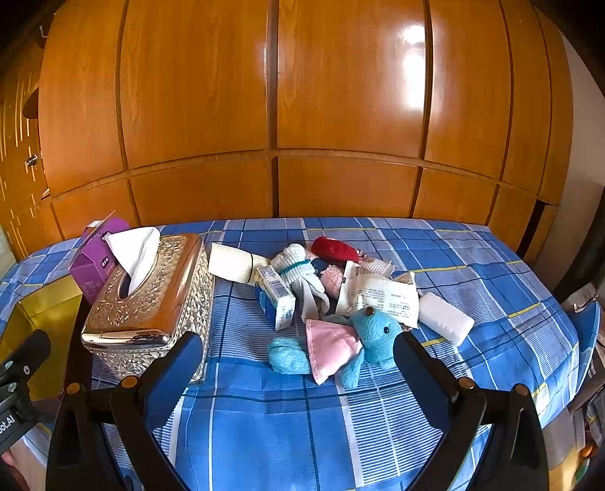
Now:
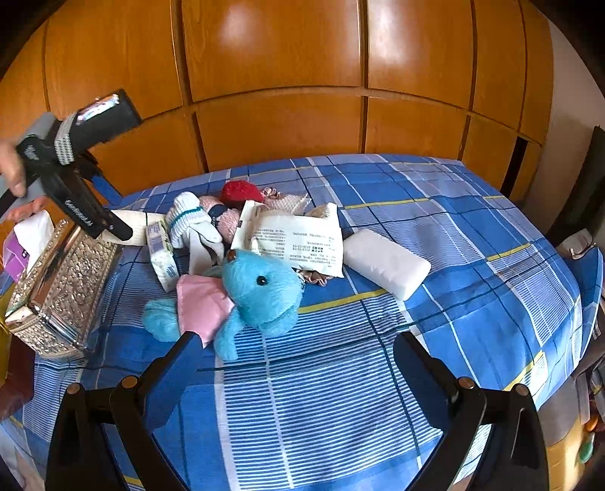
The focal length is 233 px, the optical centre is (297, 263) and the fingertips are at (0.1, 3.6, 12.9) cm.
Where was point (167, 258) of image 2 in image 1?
[291, 303]
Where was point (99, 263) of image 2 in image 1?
[207, 295]
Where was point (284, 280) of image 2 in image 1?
[396, 330]
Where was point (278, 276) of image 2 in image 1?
[393, 327]
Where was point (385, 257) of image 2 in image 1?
[446, 315]
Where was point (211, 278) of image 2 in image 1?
[339, 324]
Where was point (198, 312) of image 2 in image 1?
[331, 351]
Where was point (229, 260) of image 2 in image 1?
[367, 314]
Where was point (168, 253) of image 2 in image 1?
[293, 299]
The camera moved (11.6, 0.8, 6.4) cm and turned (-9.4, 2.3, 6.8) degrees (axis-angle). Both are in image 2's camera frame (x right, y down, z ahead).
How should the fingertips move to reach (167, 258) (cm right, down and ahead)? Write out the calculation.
Match in image 1: (291, 303)
Lens distortion: too large to triangulate
Estimated depth ≈ 20.9 cm
Right of the camera ≈ -13.2 cm
Down from the camera ≈ -0.5 cm
Offset = (right, down, depth) - fingertips = (-13.2, -0.5, 20.9) - (0.1, 3.6, 12.9) = (-13.3, -4.1, 8.0) cm
Would closing now pinch that exact spot? no
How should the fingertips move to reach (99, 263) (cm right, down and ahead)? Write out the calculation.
Match in image 1: (207, 295)
Lens distortion: too large to triangulate
Estimated depth ≈ 19.8 cm
Right of the camera ≈ -23.1 cm
Down from the camera ≈ 0.0 cm
Offset = (right, down, depth) - fingertips = (-23.1, 0.0, 19.8) - (0.1, 3.6, 12.9) = (-23.2, -3.6, 6.9) cm
Would closing now pinch that exact spot? no
